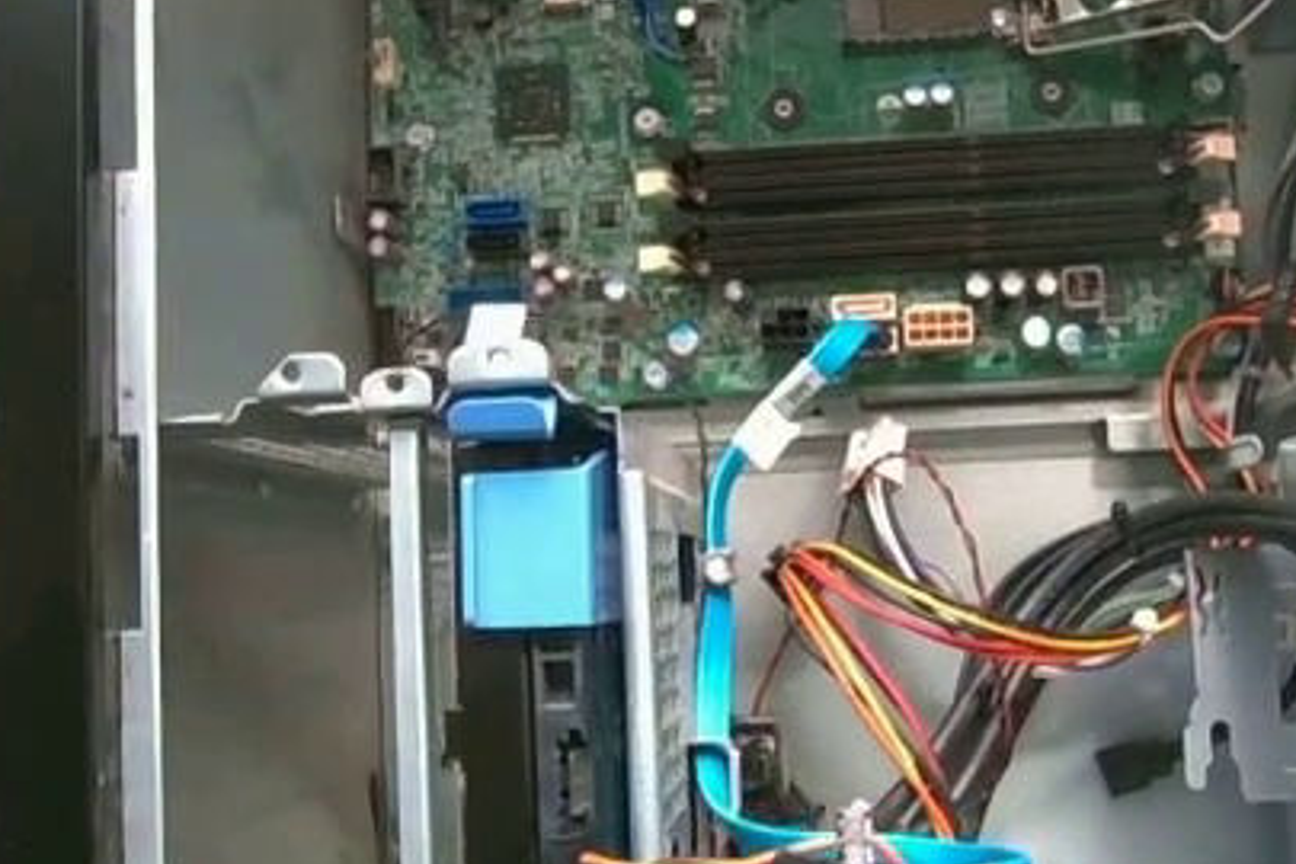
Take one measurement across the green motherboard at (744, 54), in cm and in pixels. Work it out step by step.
Real span ≈ 23.9 cm
Opposite edges: (372, 54), (1220, 54)
Span in the image = 1220 - 372 = 848 px
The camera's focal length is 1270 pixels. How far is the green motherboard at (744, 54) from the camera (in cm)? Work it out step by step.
Depth = focal length × real span / span in the image = 1270 × 23.9 / 848 = 35.8 cm
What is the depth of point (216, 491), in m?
0.27
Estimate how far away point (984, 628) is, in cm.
28.3
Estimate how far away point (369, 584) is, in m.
0.36
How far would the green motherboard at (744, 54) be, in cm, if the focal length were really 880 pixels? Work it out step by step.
Depth = focal length × real span / span in the image = 880 × 23.9 / 848 = 24.8 cm
